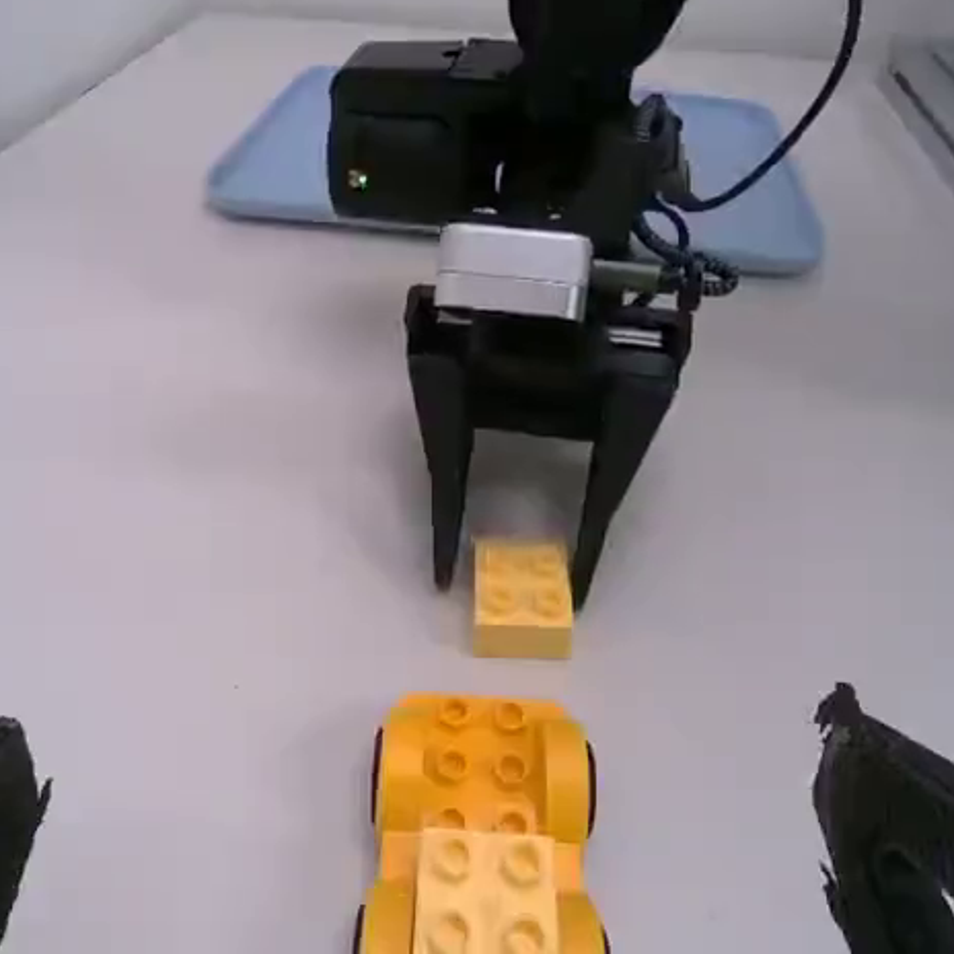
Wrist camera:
> What's the spacing between the jaw tips and the pale yellow studded plastic block at (523,589)?
Around 18.4 centimetres
